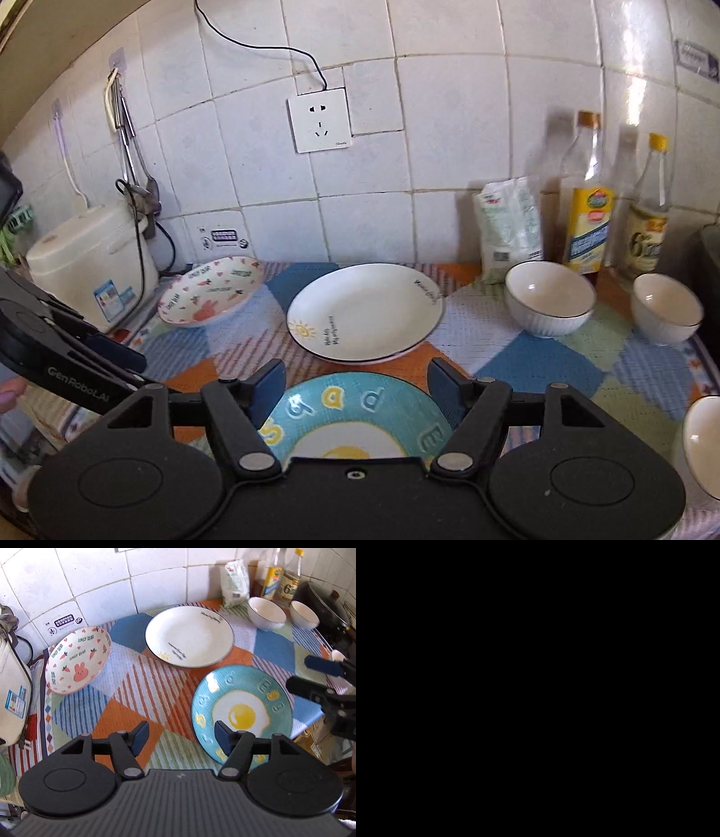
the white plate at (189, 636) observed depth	38 centimetres
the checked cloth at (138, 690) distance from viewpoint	33 centimetres
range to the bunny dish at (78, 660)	36 centimetres
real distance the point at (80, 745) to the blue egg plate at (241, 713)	28 centimetres
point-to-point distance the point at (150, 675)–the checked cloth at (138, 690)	4 centimetres
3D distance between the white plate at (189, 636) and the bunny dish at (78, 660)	29 centimetres
